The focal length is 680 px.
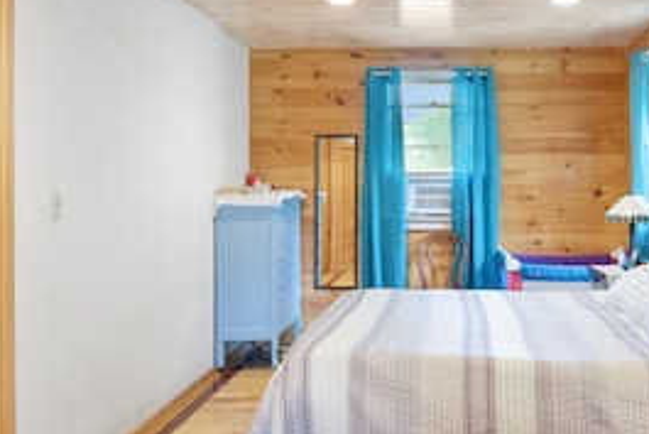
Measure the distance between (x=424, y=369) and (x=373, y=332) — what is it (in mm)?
382

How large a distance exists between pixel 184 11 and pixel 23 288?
2.19 meters

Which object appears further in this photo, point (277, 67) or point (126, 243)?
point (277, 67)

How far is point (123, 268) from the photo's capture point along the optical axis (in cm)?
342

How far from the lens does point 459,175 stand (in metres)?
5.26

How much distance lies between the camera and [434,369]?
2199mm

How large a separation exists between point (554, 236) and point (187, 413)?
119 inches

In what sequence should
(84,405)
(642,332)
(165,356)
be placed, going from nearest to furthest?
(642,332), (84,405), (165,356)

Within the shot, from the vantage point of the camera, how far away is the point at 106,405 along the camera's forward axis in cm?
322

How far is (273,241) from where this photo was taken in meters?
4.70

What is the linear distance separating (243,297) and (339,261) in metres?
1.21

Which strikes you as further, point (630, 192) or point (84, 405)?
point (630, 192)

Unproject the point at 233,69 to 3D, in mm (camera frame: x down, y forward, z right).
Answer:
(-1084, 5192, -621)

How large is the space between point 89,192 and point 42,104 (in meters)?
0.48

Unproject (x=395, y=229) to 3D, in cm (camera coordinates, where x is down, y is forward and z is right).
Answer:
(10, 536, 60)

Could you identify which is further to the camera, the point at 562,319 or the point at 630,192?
the point at 630,192

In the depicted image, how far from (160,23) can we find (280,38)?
4.78 ft

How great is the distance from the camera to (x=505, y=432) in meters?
2.11

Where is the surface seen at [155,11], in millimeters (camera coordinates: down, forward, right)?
(-1088, 3788, -855)

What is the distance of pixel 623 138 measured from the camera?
503 centimetres

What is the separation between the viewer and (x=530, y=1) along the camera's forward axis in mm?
3956

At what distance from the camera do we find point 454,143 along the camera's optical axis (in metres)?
5.26

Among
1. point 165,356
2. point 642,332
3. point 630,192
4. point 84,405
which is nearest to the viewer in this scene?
point 642,332
